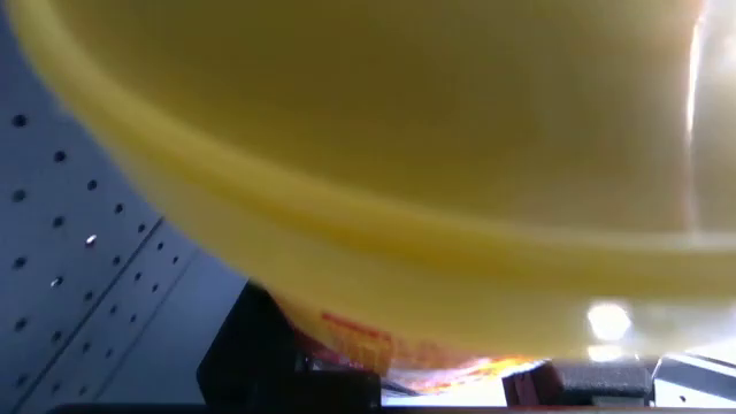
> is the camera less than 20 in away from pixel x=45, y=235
Yes
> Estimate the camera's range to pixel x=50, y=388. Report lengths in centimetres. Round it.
About 21 cm
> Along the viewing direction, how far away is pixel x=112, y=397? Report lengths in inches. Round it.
About 10 in
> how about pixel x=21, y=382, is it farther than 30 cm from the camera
No
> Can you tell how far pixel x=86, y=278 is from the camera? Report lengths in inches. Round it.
About 8 in
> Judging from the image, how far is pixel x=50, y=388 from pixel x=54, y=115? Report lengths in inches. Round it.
About 6 in
